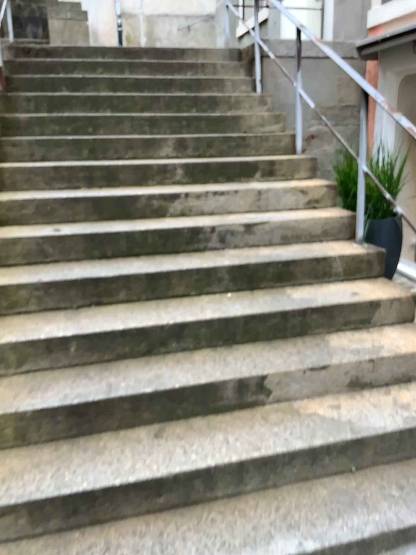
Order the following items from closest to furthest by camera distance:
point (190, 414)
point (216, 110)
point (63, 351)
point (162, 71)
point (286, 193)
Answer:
point (190, 414) < point (63, 351) < point (286, 193) < point (216, 110) < point (162, 71)

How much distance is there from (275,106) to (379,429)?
10.6ft

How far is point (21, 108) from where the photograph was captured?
3771 mm

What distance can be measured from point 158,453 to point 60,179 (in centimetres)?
202

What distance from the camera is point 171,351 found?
226 cm

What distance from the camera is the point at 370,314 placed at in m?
2.61

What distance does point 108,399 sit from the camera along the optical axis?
197 centimetres

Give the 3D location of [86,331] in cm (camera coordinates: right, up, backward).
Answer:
(-57, -29, -221)

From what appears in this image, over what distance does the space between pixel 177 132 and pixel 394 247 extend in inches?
76.4

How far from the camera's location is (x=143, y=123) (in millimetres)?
3826

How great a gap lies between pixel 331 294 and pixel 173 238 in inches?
39.5

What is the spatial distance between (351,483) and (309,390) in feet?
1.39

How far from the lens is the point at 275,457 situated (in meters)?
1.86

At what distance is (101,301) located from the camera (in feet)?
7.91

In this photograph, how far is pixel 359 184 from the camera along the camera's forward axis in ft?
10.2

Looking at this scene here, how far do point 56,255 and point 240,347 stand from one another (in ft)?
3.78

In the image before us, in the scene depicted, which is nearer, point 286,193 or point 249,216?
point 249,216

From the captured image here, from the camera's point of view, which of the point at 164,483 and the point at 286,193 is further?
the point at 286,193

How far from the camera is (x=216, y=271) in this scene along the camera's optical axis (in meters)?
2.73

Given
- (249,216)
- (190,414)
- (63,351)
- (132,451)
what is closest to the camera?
(132,451)

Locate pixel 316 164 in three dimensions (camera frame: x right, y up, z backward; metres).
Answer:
(0.85, 0.83, -3.63)

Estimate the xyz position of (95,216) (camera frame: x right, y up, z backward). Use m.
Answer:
(-0.70, 0.34, -2.90)

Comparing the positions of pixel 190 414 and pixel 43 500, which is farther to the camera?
pixel 190 414
